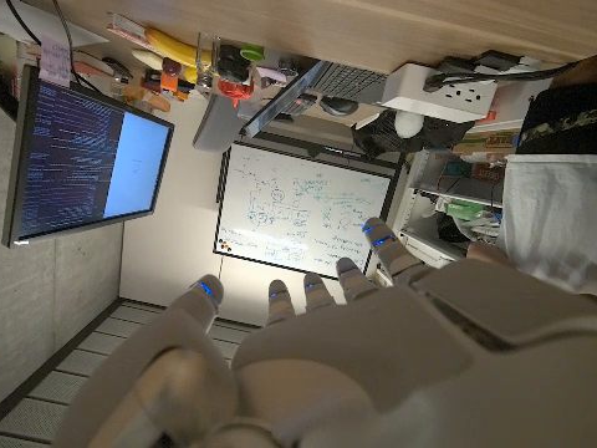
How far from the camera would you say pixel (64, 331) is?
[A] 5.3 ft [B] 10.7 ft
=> [A]
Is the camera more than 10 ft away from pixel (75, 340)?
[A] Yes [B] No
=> [B]
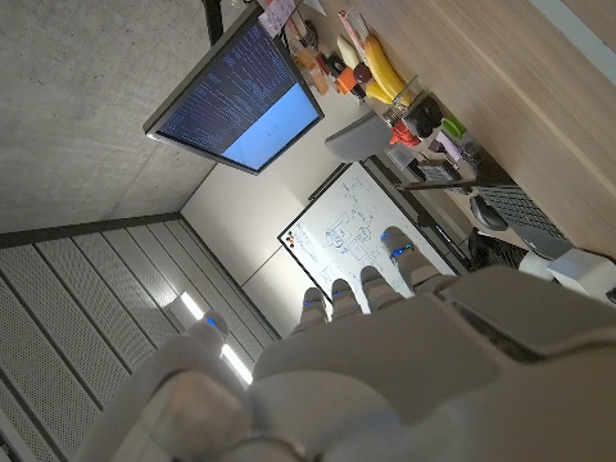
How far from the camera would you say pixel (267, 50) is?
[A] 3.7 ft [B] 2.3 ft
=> [B]
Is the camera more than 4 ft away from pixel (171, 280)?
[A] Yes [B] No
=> [A]
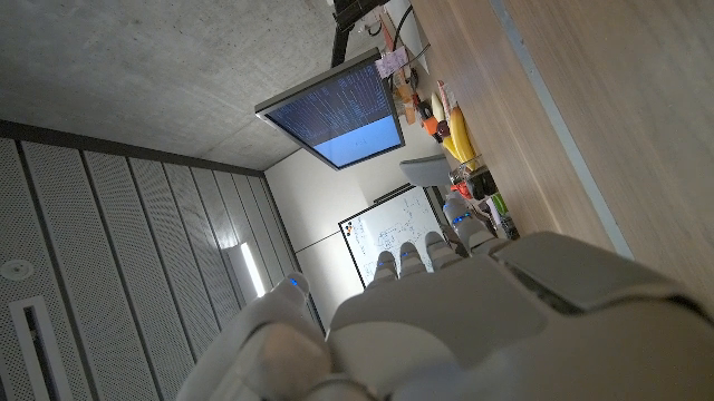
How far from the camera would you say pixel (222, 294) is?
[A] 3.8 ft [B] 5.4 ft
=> [B]
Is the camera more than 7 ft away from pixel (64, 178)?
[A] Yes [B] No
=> [B]
